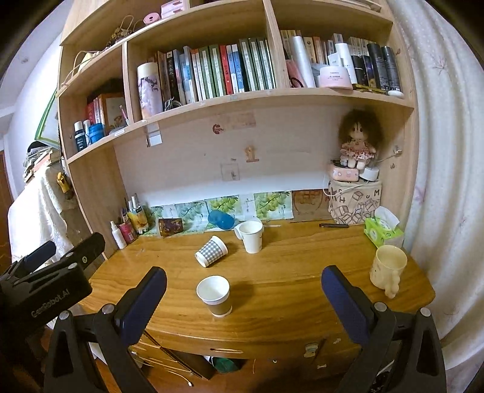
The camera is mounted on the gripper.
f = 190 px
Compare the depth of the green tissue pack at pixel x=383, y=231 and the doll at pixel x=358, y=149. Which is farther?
the doll
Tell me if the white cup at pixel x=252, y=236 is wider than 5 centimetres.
yes
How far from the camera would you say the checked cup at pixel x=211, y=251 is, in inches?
21.5 inches
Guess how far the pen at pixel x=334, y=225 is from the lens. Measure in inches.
25.0 inches
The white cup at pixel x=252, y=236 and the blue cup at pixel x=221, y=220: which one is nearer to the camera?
the white cup
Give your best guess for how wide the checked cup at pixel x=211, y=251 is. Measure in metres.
0.062 metres
